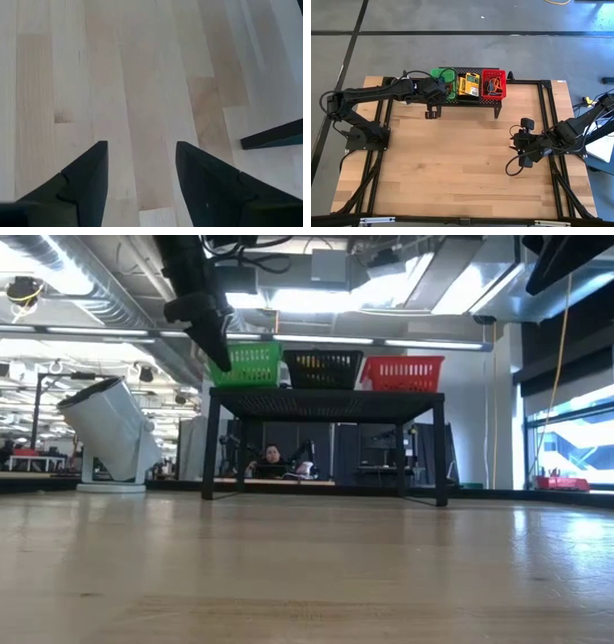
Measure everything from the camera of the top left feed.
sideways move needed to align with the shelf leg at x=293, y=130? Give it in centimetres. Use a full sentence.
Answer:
To line the gripper up with the shelf leg at x=293, y=130, it needs to move 16.9 centimeters to the right.
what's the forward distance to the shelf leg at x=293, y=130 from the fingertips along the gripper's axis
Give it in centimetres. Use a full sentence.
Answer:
The forward distance from the fingertips along the gripper's axis to the shelf leg at x=293, y=130 is 13.7 centimeters.
